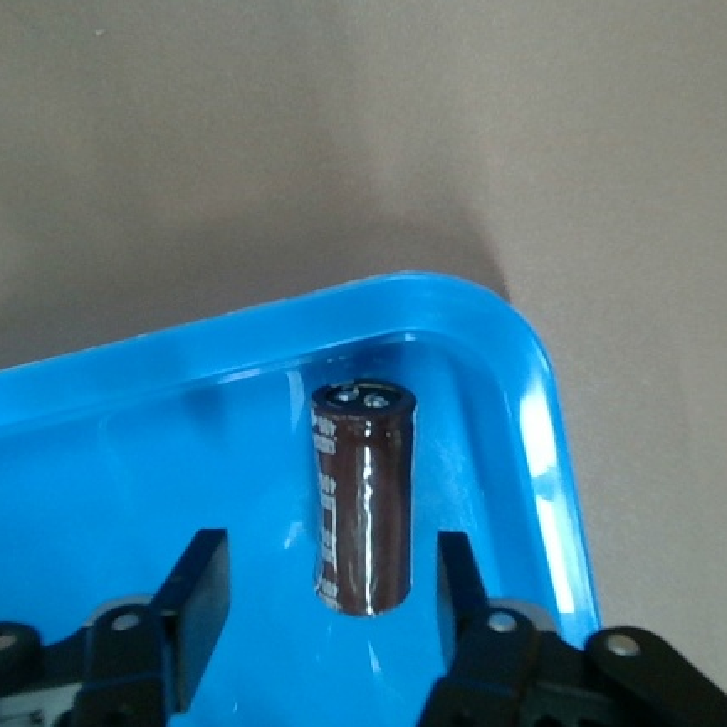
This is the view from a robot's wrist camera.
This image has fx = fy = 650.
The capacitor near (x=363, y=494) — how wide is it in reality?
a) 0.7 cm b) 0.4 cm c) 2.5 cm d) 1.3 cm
c
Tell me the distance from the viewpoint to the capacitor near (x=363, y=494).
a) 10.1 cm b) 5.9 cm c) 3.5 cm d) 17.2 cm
d
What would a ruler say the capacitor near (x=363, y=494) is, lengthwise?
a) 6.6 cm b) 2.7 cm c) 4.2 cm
a
